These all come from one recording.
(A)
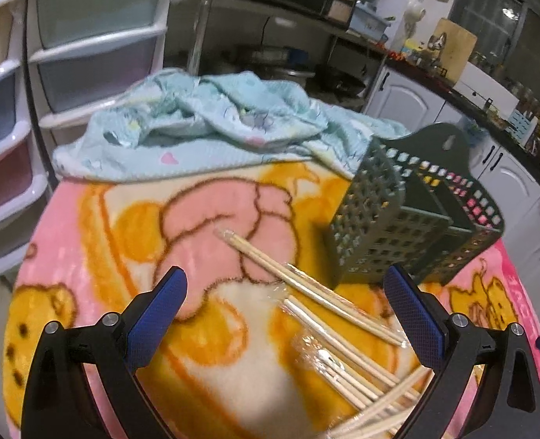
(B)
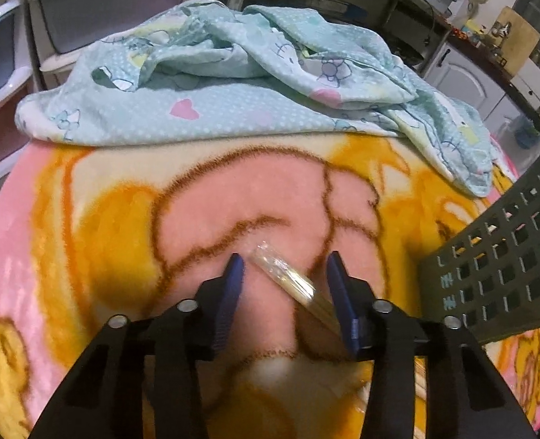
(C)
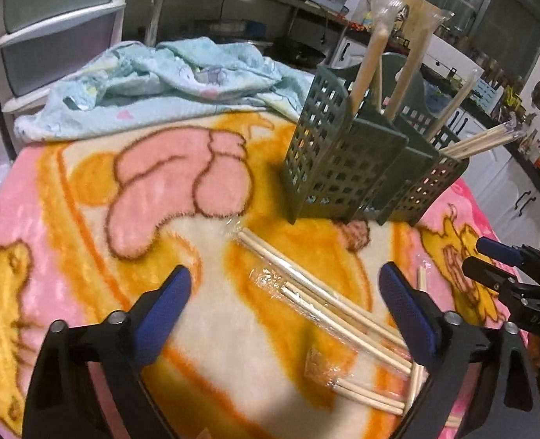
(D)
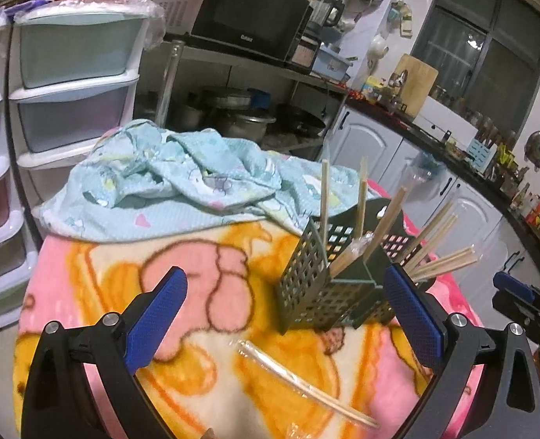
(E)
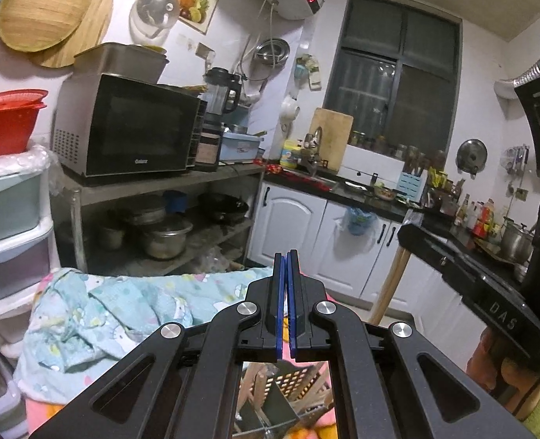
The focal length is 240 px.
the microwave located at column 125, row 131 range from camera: 0.527m
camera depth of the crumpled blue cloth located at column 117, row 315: 0.385m
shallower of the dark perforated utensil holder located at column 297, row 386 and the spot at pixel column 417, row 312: the dark perforated utensil holder located at column 297, row 386
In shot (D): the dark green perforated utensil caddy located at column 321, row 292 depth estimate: 0.214m
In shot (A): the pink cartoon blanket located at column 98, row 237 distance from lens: 0.186m
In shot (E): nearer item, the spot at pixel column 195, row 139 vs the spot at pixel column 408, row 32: the spot at pixel column 195, row 139
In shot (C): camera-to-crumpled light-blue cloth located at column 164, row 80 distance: 0.264m
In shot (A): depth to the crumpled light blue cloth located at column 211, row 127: 0.307m
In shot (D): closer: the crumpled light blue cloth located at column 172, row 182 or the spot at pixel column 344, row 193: the crumpled light blue cloth located at column 172, row 182
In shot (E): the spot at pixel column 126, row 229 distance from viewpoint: 0.867m
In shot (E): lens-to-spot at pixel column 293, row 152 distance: 1.859m
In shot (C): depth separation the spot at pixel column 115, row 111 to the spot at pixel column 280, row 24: 0.905m
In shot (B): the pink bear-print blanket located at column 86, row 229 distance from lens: 0.106m
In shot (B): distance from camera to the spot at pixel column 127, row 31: 0.178m
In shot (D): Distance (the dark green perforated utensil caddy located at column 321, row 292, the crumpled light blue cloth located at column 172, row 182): 0.262m
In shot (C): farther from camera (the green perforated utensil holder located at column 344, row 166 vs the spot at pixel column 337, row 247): the spot at pixel column 337, row 247
